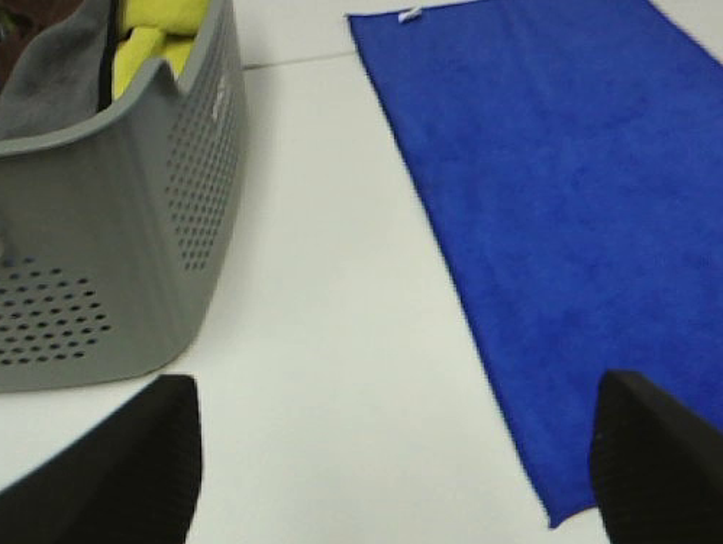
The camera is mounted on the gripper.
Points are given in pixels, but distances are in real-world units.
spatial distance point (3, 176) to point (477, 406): 0.287 m.
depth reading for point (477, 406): 0.442 m.
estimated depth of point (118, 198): 0.366 m.
